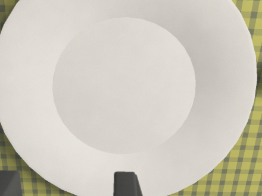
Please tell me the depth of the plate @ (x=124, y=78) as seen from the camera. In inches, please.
Around 10.5 inches.
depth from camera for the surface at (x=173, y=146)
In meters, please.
I'd estimate 0.288 meters.
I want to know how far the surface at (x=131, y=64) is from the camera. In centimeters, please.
Somewhere near 26.2 centimeters.
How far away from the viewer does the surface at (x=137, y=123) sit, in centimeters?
The camera is 28.1 centimeters from the surface at (x=137, y=123).
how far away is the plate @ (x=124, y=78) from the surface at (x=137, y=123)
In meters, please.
Just about 0.046 meters.
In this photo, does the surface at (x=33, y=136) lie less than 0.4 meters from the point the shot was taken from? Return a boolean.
True
